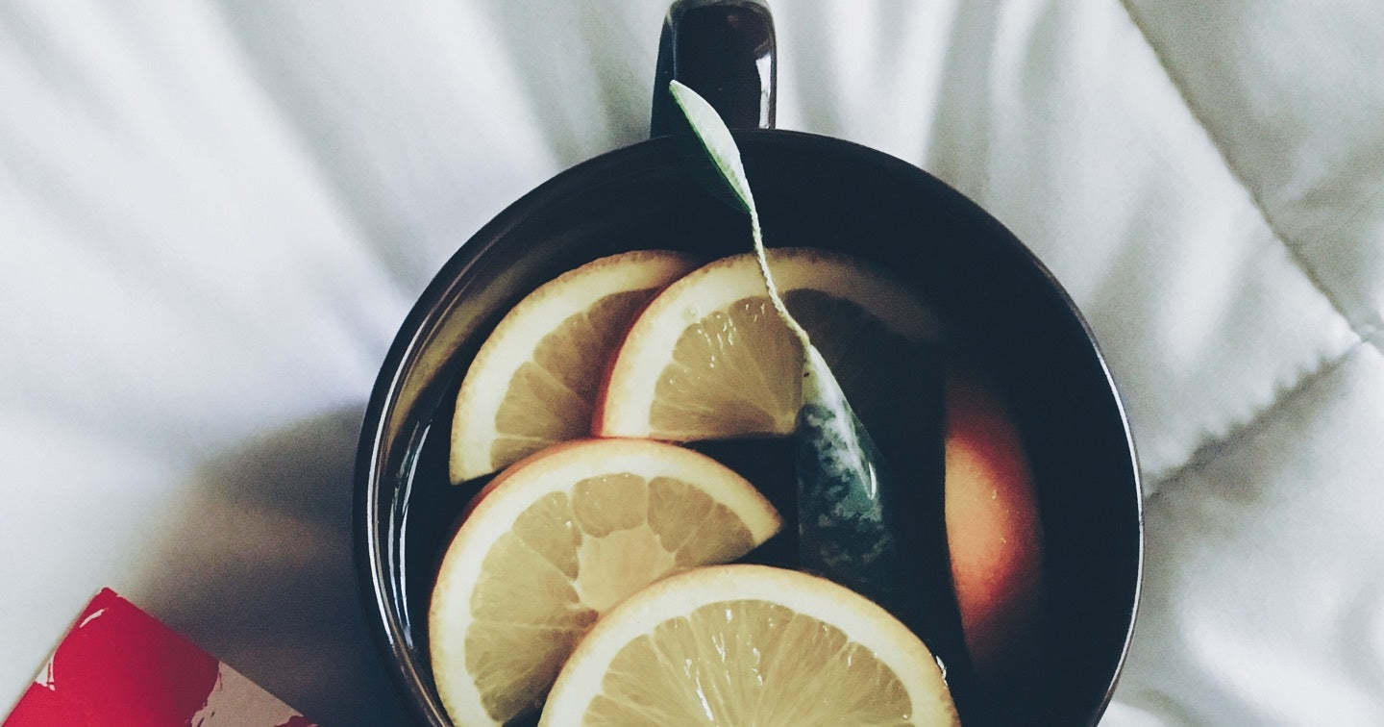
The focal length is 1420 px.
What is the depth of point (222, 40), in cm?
22.9
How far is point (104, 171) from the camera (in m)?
0.225
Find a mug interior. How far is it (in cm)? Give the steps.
Position in the image: (792, 213)
Endpoints: (399, 340), (1119, 408)
Apparent size = √((1119 − 399)² + (408 − 340)²) = 723 px
True size ≈ 10.5 cm
Depth = focal length × true size / apparent size = 1420 × 10.5 / 723 = 20.6 cm
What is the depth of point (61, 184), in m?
0.224
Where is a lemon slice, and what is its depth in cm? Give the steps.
Position in the image: (751, 657)
Endpoints: (568, 661), (933, 661)
Apparent size = 933 − 568 = 365 px
True size ≈ 5.1 cm
Depth = focal length × true size / apparent size = 1420 × 5.1 / 365 = 19.8 cm
